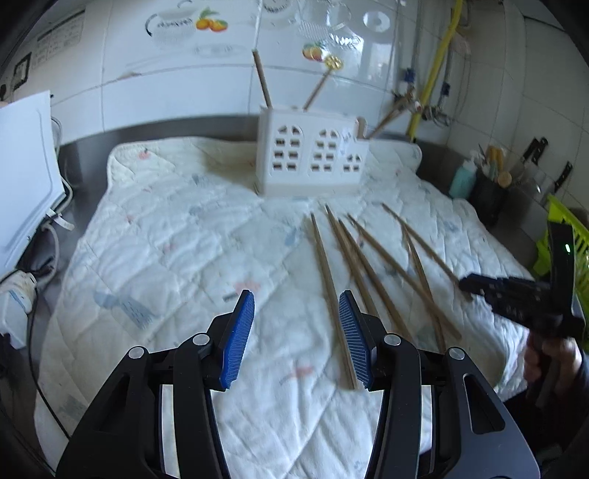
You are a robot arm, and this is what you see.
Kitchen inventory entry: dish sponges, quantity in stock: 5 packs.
Would you say the white utensil holder seen at (313, 158) is behind the loose chopsticks seen at (328, 280), depth-wise, from the camera's view? Yes or no? yes
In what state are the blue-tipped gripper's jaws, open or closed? Open
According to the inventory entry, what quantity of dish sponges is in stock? The inventory entry lists 5 packs of dish sponges in stock.
I want to know how far the spot at (133, 320) is from the camera. 15.4 cm
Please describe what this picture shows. A blue-tipped gripper faces a counter covered with a white quilted cloth, on which several slender brown sticks lie in front of a white perforated container, while a hand holds another gripper device at the right.
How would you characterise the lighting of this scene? Bright and fairly even
